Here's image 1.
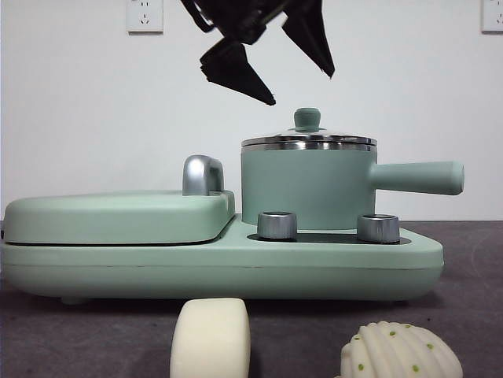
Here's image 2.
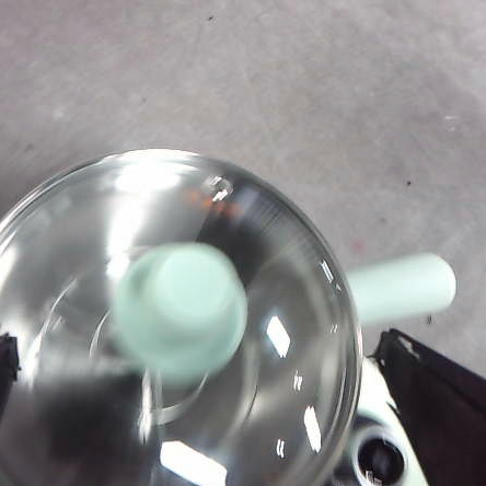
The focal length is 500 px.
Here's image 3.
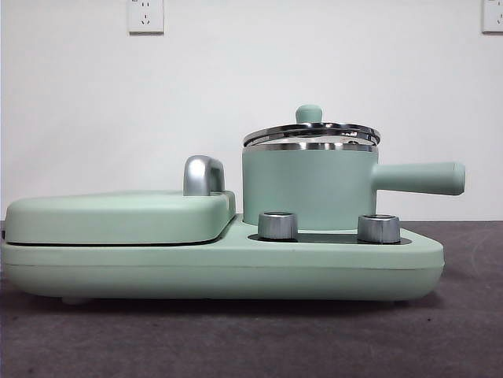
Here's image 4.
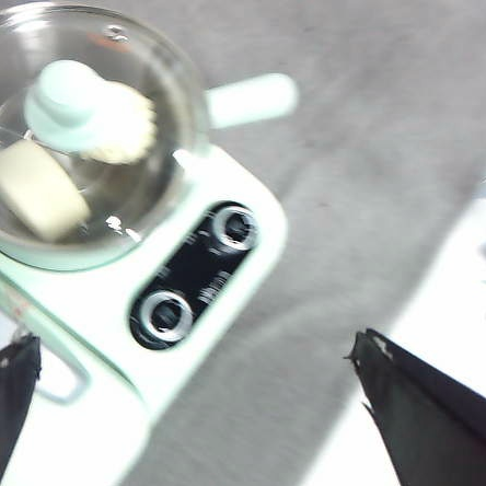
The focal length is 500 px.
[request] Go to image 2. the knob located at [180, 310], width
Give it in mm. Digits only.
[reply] 47
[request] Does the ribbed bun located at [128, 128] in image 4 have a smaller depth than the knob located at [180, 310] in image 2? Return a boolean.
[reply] false
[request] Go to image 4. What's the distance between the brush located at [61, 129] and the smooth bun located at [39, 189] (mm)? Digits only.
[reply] 46
